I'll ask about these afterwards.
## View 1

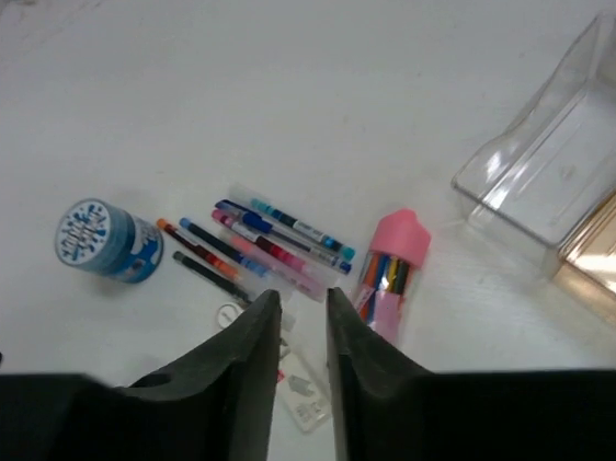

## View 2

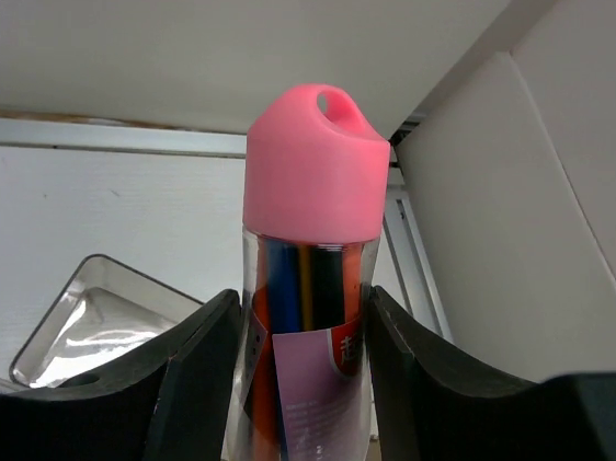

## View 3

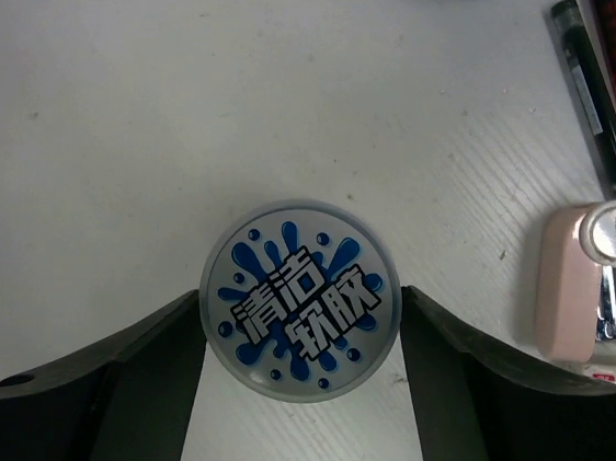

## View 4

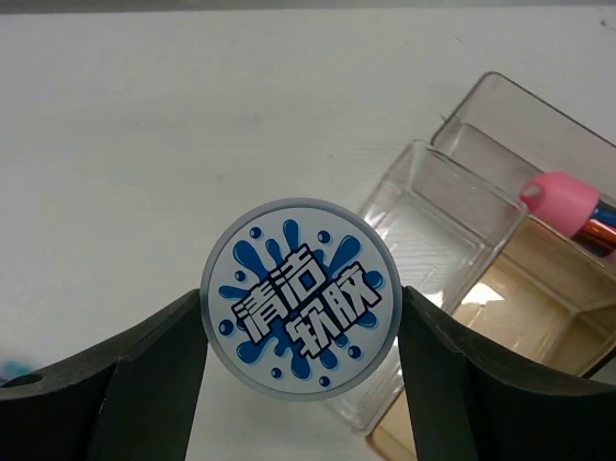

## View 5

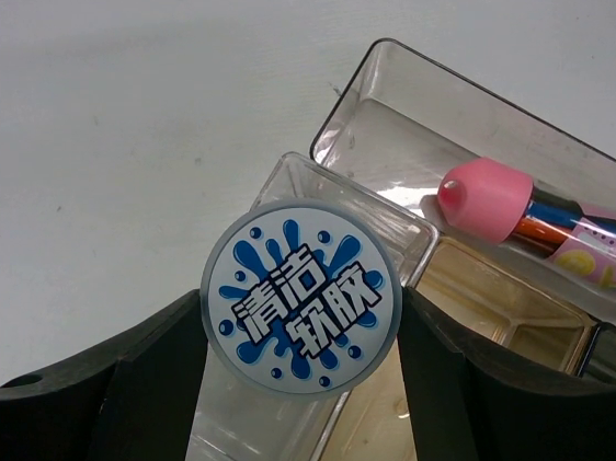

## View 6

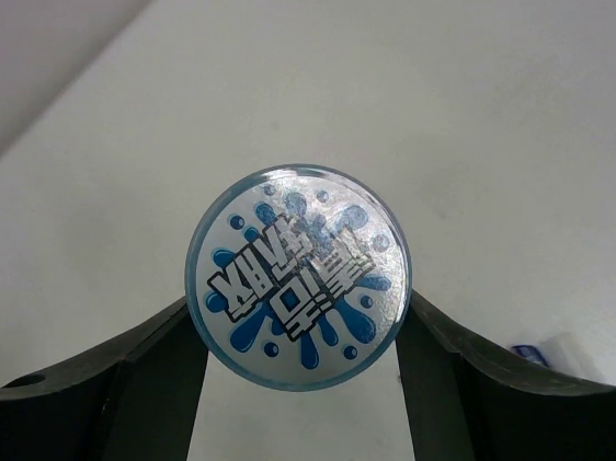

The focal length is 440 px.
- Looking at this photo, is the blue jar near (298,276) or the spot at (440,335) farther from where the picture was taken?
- the blue jar near (298,276)
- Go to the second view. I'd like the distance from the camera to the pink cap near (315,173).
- 0.111 m
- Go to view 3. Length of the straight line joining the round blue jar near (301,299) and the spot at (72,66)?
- 0.172 m
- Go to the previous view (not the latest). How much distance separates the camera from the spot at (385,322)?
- 0.128 m
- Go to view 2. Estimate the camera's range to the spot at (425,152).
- 0.498 m
